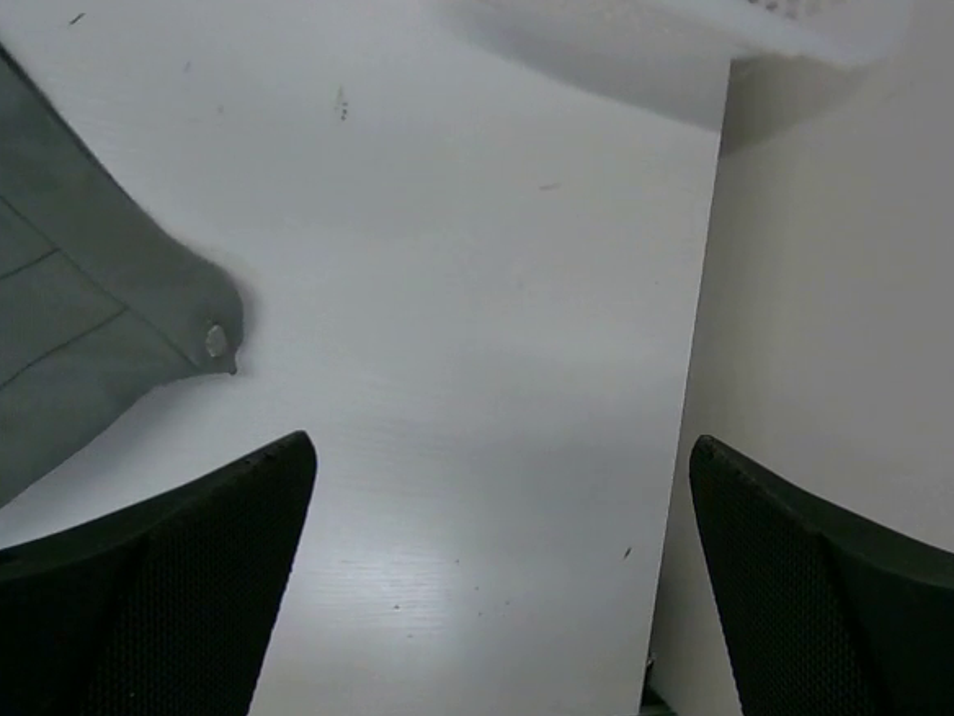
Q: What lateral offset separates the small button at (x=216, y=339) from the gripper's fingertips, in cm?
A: 13.5 cm to the left
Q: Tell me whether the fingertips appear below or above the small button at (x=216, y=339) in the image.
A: below
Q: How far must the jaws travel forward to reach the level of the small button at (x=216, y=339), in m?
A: 0.113 m
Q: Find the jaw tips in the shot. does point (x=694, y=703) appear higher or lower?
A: lower
